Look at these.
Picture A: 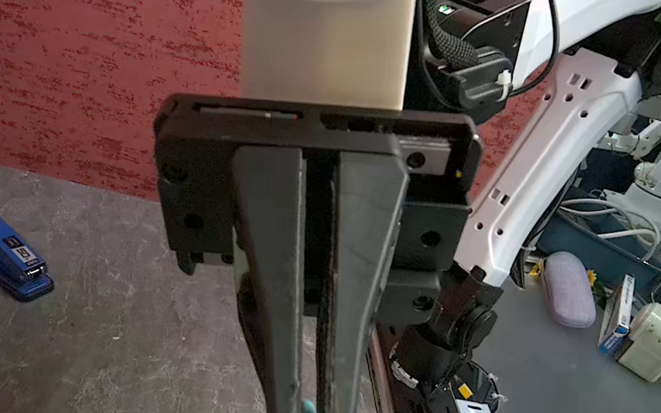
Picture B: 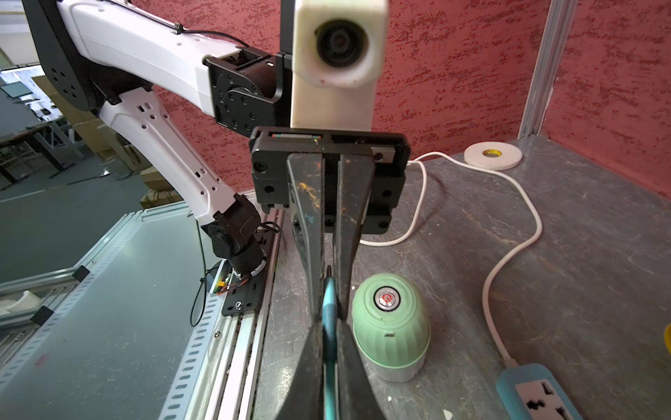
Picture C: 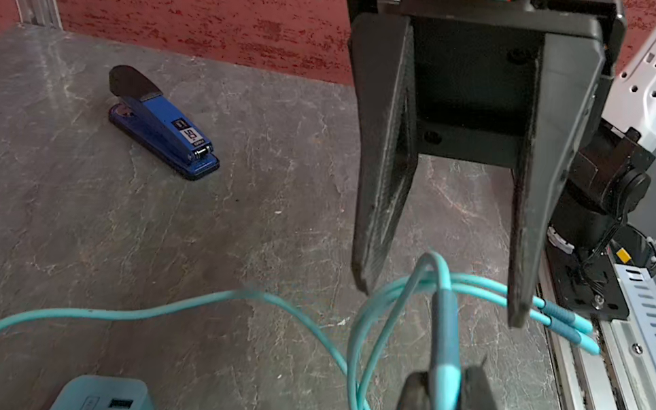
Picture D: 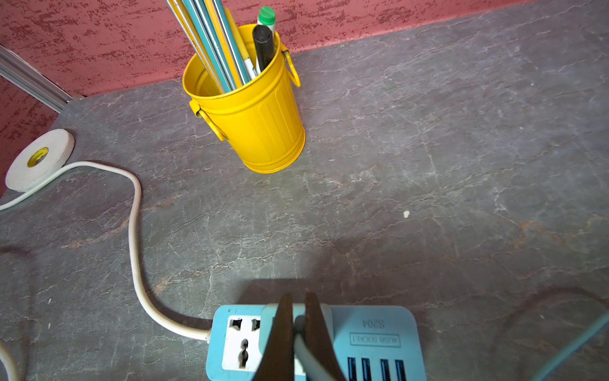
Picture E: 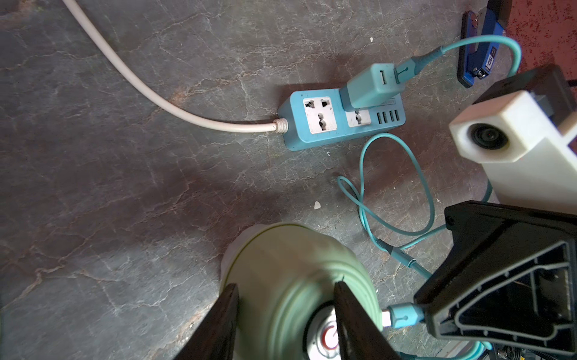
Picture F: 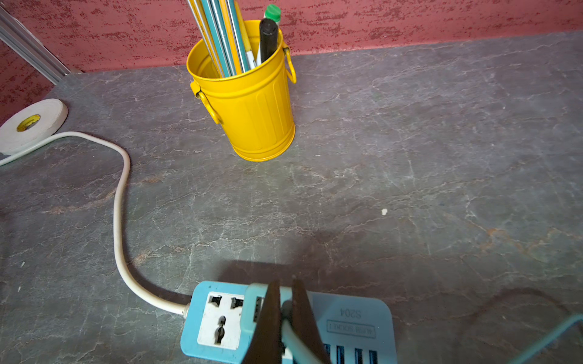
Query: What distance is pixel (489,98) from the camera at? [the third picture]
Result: 166 millimetres
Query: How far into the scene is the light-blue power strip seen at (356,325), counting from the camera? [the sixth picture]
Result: 148 millimetres
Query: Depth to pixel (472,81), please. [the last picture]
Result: 284 millimetres
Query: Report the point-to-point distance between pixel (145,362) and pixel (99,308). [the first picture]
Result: 87 millimetres
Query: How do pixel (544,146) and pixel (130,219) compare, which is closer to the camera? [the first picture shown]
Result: Pixel (544,146)
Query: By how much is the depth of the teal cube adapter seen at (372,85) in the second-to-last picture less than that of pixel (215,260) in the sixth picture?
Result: 36 millimetres
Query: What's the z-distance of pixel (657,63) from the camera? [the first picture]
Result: 389 millimetres
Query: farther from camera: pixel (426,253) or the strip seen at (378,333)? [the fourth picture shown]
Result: Pixel (426,253)
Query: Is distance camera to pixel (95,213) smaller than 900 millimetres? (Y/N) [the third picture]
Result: Y
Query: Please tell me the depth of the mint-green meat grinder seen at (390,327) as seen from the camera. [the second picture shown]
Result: 235 millimetres
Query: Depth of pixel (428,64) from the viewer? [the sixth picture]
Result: 313 millimetres
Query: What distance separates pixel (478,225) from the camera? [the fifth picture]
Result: 141 millimetres
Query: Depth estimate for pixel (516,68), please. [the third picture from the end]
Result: 255 millimetres
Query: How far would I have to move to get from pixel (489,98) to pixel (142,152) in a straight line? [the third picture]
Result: 475 millimetres
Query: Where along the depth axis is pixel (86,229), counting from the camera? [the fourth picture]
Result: 298 millimetres
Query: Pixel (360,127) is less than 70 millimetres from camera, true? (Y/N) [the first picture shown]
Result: N
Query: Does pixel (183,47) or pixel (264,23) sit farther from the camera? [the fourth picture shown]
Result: Pixel (183,47)
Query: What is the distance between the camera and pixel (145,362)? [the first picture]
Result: 425 millimetres
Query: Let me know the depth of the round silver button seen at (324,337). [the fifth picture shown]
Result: 91 millimetres
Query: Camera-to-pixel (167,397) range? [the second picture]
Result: 339 millimetres
